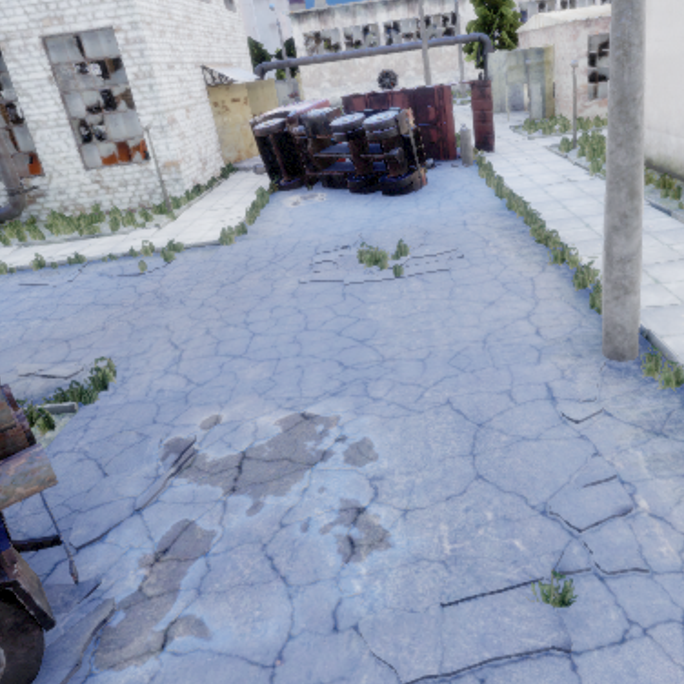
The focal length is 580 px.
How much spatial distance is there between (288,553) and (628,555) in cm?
326

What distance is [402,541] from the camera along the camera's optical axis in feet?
19.5

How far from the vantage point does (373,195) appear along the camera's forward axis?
20.7 meters

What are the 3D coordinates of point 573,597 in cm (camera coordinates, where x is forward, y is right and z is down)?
(484, 195, 212)

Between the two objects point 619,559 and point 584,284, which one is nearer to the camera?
point 619,559

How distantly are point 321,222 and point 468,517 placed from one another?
13.6m

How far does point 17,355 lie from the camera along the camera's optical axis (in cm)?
1227

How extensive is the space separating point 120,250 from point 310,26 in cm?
4869

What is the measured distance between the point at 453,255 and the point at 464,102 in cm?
4038

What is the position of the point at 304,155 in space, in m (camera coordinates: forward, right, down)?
(23.07, -1.40, -7.52)

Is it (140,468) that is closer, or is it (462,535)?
(462,535)

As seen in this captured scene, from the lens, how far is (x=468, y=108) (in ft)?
148

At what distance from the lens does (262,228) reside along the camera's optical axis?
739 inches

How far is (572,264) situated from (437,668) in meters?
8.94

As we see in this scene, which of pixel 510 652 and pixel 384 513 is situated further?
pixel 384 513

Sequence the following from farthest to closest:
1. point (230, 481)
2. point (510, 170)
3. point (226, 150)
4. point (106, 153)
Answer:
1. point (226, 150)
2. point (106, 153)
3. point (510, 170)
4. point (230, 481)

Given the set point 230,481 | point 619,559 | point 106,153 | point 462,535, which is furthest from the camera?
point 106,153

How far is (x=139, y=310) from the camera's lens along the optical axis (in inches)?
534

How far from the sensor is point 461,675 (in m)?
4.63

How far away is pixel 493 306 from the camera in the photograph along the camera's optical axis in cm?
1055

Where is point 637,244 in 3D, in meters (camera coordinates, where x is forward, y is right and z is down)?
(7.40, 3.99, -1.32)

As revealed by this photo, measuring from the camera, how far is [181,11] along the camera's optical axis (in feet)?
87.6

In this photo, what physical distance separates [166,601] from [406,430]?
10.8ft
